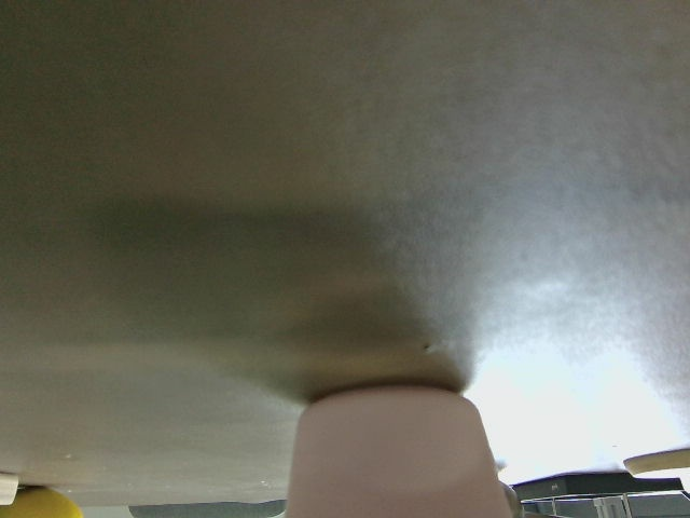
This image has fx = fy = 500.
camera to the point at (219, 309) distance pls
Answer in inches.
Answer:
3.4
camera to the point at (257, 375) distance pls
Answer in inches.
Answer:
5.0
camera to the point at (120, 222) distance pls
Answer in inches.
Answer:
2.4
